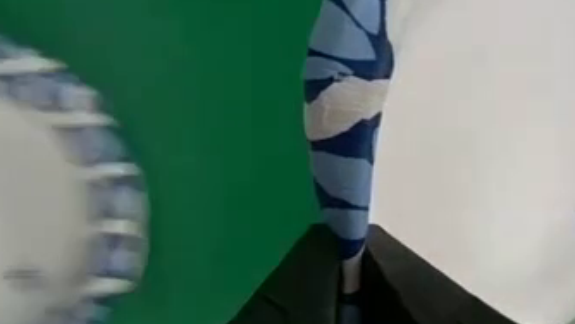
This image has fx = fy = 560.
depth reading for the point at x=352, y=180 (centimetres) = 9.1
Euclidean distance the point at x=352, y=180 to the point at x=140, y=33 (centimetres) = 25.9
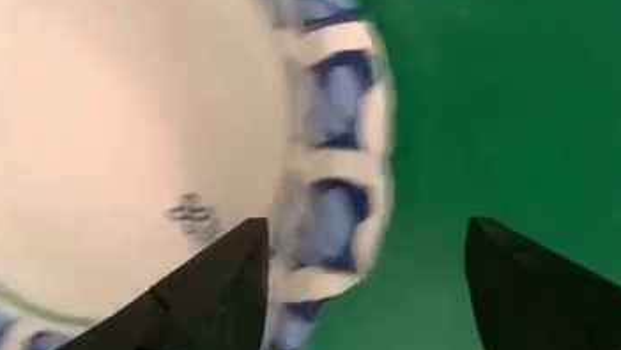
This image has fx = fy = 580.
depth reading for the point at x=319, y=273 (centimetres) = 12.7
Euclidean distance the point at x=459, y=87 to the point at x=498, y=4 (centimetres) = 2.5
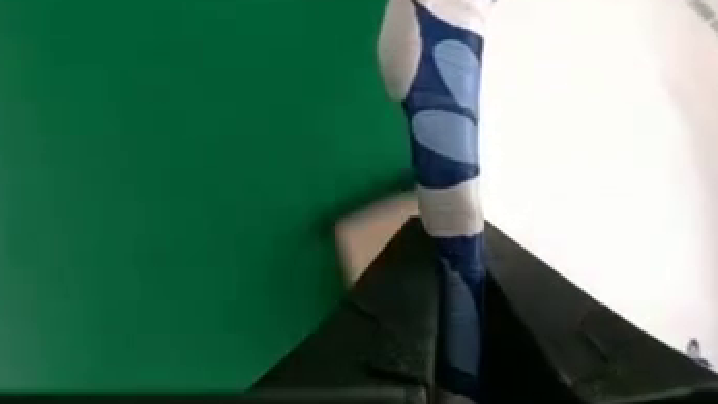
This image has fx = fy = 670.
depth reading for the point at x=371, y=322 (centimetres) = 7.2
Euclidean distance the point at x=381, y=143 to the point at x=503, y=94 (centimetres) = 30.8
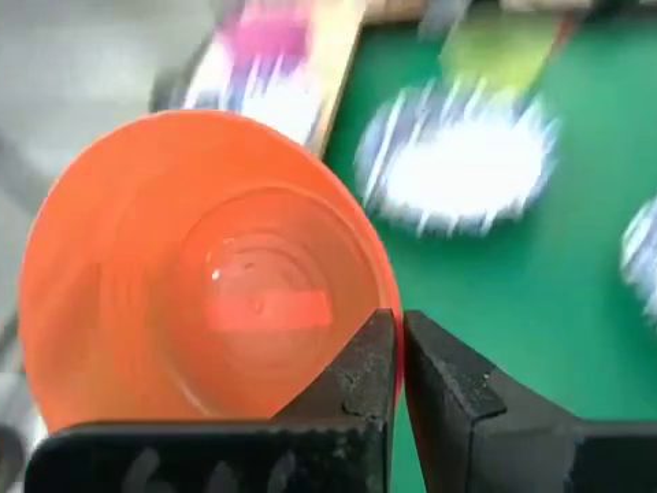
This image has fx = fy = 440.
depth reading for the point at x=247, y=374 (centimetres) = 15.1
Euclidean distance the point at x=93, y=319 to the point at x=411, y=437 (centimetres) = 23.7
